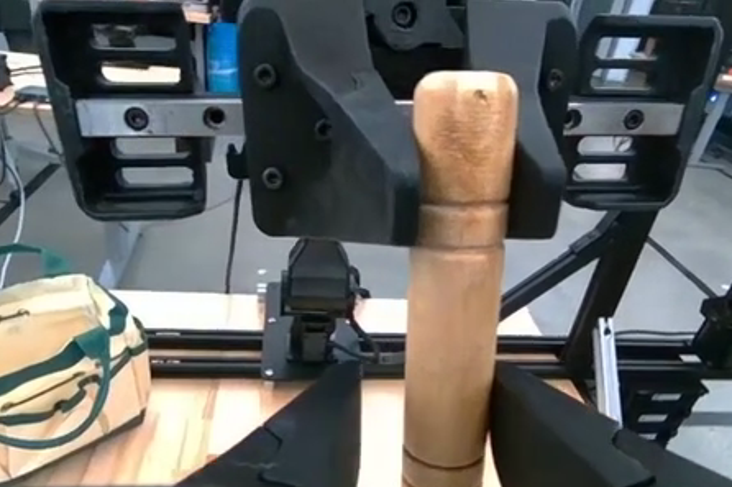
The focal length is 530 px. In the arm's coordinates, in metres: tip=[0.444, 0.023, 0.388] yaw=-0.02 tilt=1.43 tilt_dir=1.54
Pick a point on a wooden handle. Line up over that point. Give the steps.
Wooden handle: pixel (448, 292)
Going straight down, the gripper lands at: (427, 389)
Error right in the image: about -0.002 m
Error up in the image: about -0.011 m, after correcting for the viewing angle (in raw pixels, the point is above the landing spot)
Image right, in the arm's axes = (cos(yaw), sin(yaw)) = (cos(-0.02), sin(-0.02)) = (1.000, -0.020)
Image up, in the arm's axes = (-sin(yaw), cos(yaw)) = (0.020, 1.000)
Move = error right * image right + error up * image up = -0.002 * (1.000, -0.020) + (-0.011) * (0.020, 1.000) = (-0.002, -0.011) m
New position = tip + move = (0.444, 0.023) + (-0.002, -0.011) = (0.442, 0.012) m
Length of the move = sqrt((-0.002)^2 + (-0.011)^2) = 0.011 m
Lined up already (within 0.02 m)? 0.011 < 0.02, so yes
